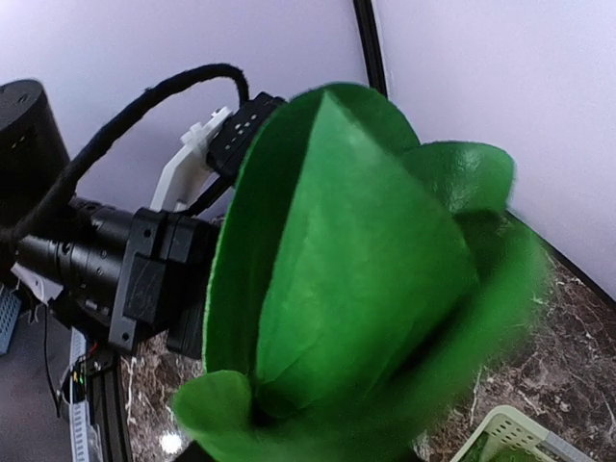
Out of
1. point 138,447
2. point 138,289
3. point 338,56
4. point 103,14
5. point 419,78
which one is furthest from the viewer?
point 338,56

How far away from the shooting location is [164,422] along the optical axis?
39.0 cm

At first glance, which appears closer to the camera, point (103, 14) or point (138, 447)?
point (138, 447)

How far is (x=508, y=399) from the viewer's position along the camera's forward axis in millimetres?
303

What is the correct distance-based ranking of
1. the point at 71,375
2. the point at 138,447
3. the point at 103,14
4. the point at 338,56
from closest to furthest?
the point at 138,447
the point at 103,14
the point at 71,375
the point at 338,56

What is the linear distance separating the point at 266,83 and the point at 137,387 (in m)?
0.61

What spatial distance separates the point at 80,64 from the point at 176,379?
0.56 m

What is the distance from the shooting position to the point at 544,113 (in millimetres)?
361

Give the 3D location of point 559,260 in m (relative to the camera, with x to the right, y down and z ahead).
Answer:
(0.409, 0.045, 0.405)

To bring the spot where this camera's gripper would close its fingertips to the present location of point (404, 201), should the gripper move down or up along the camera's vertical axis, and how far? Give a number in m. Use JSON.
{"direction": "up", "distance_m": 0.058}

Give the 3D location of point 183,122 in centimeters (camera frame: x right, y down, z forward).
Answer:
(-23.0, -21.6, 60.4)

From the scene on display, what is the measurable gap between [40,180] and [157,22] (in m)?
0.52

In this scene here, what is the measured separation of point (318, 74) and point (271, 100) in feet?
1.88

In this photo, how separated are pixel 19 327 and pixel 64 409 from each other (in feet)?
1.16

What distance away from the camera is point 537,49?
1.039 ft

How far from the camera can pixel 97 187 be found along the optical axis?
0.59 m

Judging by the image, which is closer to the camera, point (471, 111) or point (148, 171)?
point (471, 111)

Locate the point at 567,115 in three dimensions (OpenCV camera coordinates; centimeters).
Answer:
(36.2, -15.8, 32.4)

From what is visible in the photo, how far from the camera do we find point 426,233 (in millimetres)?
60

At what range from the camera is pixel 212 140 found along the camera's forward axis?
16.3cm

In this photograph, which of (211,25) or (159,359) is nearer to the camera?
(159,359)

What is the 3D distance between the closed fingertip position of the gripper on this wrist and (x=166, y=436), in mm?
409

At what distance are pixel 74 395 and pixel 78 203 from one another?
1.639 ft

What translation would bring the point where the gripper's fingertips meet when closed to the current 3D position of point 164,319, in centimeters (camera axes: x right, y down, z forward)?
(-5.8, -1.4, 3.7)

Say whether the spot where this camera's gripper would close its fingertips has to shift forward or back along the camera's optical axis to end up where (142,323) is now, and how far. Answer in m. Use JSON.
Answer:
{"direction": "forward", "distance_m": 0.030}

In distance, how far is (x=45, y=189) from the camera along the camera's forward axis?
0.12 m

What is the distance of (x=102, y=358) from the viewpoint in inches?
19.03
